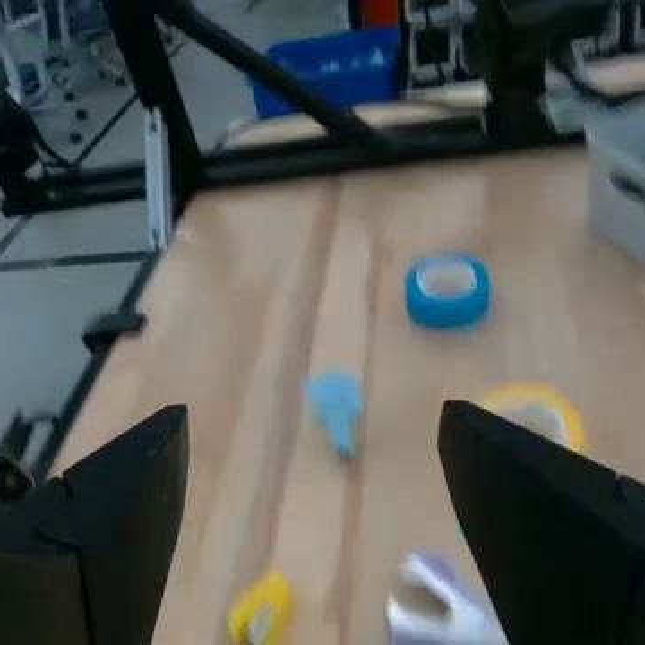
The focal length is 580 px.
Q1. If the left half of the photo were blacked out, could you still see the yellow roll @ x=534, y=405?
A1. Yes

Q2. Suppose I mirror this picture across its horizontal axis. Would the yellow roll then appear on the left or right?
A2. Right

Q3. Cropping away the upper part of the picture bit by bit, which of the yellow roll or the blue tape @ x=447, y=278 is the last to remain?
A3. The yellow roll

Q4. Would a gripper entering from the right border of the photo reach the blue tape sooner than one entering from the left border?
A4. Yes

